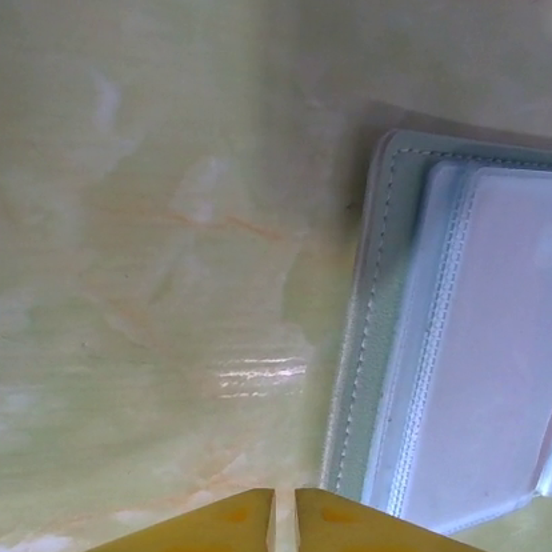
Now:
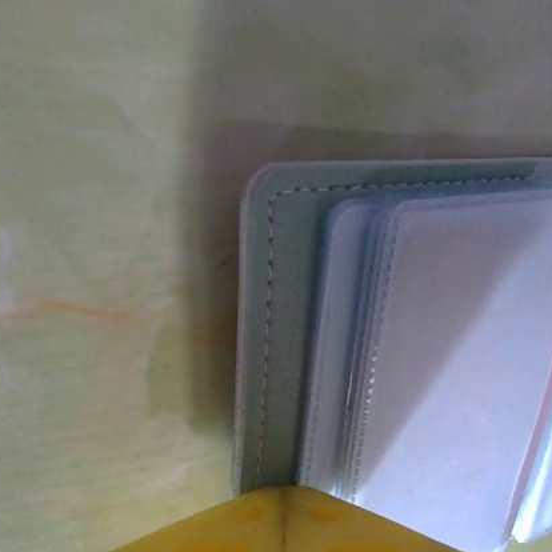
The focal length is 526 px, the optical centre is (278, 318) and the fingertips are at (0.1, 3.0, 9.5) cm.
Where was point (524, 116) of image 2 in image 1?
out of view
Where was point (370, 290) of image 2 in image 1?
[452, 232]
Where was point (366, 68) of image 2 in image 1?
[461, 73]
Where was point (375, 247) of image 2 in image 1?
[459, 199]
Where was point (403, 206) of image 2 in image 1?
[481, 170]
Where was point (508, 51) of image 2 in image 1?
out of view
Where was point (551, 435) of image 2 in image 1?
out of view
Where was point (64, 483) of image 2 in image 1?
[214, 366]
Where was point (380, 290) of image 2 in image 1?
[460, 233]
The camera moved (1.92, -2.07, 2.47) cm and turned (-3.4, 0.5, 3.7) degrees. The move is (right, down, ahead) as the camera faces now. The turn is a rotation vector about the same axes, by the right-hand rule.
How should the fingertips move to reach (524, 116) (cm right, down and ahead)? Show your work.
Same point in image 1: out of view, so can't triangulate
Estimated depth ~ 9.3 cm
Right of the camera = (x - centre x) * depth / focal length = (524 - 278) * 9.3 / 526 = 4.3 cm
Down from the camera = (y - centre y) * depth / focal length = (116 - 318) * 9.3 / 526 = -3.6 cm
Offset = (right, down, depth) - fingertips = (4.3, -3.6, 9.3) - (0.1, 3.0, 9.5) = (4.2, -6.6, -0.2) cm
Between the fingers? no
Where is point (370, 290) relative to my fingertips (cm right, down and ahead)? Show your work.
Same point in image 1: (452, 232)
Lens distortion: small
Corrected for the turn = (452, 232) rotated by (3.4, -0.5, -3.7) degrees = (442, 189)
Shift in y = 189 - 290 = -101 px
Pixels from centre = 189 - 318 = -129 px
Depth = (focal length * move down - pixels from centre * move ahead) / shift = (526 * (-2.07) - (-129) * 2.47) / (-101) = (-1088.82 - (-318.63)) / (-101) = -770.19 / (-101) = 7.6 cm
Right of the camera = (x - centre x) * depth / focal length = (370 - 278) * 7.6 / 526 = 1.3 cm
Down from the camera = (y - centre y) * depth / focal length = (290 - 318) * 7.6 / 526 = -0.4 cm
Offset = (right, down, depth) - fingertips = (1.3, -0.4, 7.6) - (0.1, 3.0, 9.5) = (1.2, -3.4, -1.9) cm
Between the fingers? no
